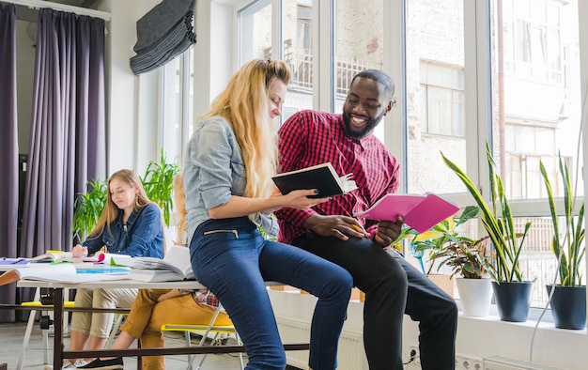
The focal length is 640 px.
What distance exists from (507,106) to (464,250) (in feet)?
2.24

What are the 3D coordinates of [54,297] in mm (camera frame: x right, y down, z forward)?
(-706, 331, 1881)

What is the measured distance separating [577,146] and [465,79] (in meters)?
0.63

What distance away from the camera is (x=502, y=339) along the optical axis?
234 cm

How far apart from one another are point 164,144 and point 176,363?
8.36ft

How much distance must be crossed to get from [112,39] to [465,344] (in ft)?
14.9

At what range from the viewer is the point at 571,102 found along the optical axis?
8.13ft

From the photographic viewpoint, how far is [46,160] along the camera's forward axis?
17.7ft

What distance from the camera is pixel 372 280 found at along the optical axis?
1.87 meters

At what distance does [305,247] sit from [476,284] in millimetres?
768

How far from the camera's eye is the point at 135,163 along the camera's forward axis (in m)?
5.81

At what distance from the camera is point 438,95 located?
3023 mm

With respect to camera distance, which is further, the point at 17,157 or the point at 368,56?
the point at 17,157

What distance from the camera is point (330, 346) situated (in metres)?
1.82

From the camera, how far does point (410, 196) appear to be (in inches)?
72.7

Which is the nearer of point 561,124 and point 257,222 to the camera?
point 257,222

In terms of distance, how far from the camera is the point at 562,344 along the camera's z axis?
2.15 m

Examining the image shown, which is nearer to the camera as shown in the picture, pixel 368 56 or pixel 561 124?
pixel 561 124

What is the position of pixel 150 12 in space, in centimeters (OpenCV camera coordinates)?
(-121, -146, 540)

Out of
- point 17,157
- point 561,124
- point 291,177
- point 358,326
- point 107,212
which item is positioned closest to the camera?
point 291,177

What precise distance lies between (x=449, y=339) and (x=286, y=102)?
237 centimetres

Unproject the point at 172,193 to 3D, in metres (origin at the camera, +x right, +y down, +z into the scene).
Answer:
(-0.94, 0.07, 4.93)

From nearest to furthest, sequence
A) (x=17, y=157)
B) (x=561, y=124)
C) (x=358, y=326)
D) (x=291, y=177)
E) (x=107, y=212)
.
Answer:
(x=291, y=177), (x=561, y=124), (x=358, y=326), (x=107, y=212), (x=17, y=157)
